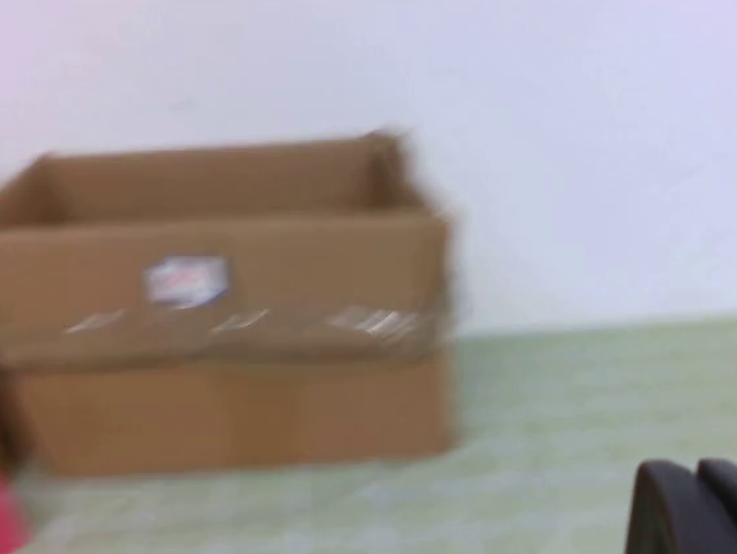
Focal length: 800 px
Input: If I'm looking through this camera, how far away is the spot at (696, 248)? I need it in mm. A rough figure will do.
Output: About 657 mm from the camera.
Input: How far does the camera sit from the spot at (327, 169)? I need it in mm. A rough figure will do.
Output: The depth is 611 mm.
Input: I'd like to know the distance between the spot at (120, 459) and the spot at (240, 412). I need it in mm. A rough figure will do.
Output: My estimate is 86 mm.
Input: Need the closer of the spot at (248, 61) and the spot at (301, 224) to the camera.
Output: That's the spot at (301, 224).
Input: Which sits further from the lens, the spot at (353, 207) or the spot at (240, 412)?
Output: Looks like the spot at (353, 207).
